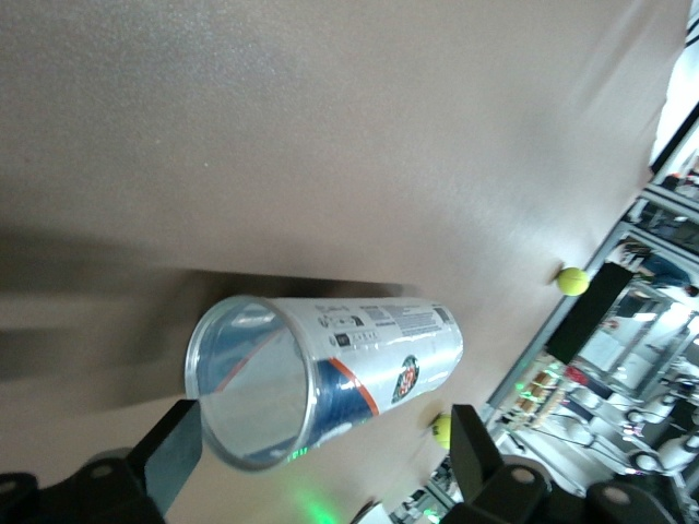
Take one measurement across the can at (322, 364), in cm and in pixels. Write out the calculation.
Physical size ≈ 7.0 cm
Edge pixels: (289, 298), (353, 426)
Size in the image = √((353 - 289)² + (426 - 298)²) = 143 px
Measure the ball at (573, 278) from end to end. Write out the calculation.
Physical size ≈ 6.5 cm
Edge pixels: (573, 268), (573, 296)
Size in the image = 296 - 268 = 28 px
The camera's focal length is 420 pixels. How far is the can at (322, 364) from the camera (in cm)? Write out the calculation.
Depth = focal length × physical size / size in the image = 420 × 7.0 / 143 = 20.6 cm
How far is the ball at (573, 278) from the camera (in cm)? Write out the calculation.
Depth = focal length × physical size / size in the image = 420 × 6.5 / 28 = 97.5 cm
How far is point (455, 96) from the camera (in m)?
0.26
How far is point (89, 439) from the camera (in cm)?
19.1
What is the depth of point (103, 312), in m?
0.16
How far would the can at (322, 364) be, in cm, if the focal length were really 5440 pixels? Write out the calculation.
Depth = focal length × physical size / size in the image = 5440 × 7.0 / 143 = 266.3 cm
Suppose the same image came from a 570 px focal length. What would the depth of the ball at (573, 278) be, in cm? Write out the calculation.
Depth = focal length × physical size / size in the image = 570 × 6.5 / 28 = 132.3 cm
